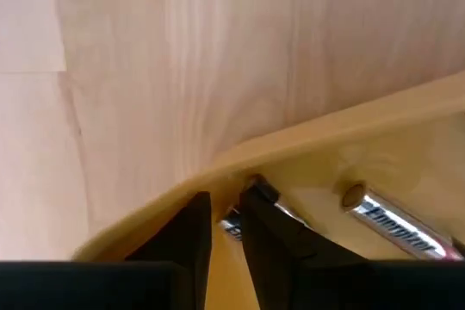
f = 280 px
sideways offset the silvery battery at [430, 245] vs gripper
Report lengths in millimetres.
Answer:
75 right
